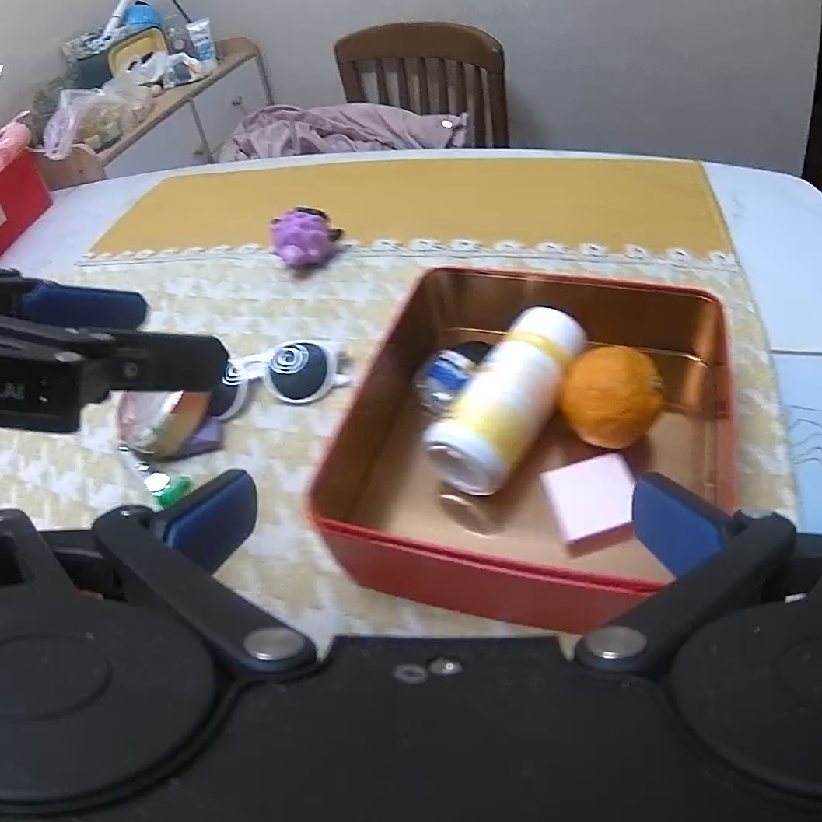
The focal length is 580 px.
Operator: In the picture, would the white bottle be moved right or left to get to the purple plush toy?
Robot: left
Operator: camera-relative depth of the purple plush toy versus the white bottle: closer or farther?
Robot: farther
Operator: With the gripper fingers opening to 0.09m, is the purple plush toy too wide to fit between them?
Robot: no
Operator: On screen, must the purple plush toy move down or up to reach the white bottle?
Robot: down
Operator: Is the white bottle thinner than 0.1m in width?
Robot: yes
